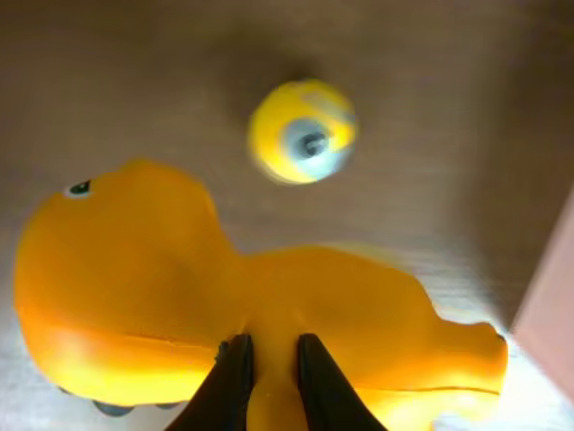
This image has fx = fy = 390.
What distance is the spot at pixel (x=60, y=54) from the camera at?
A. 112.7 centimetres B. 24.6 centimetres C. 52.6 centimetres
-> B
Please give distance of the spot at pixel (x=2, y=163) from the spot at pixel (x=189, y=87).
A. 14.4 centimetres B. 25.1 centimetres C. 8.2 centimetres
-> A
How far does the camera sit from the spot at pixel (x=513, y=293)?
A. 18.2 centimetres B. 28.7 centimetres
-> B
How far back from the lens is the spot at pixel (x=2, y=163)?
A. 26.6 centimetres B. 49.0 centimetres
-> A
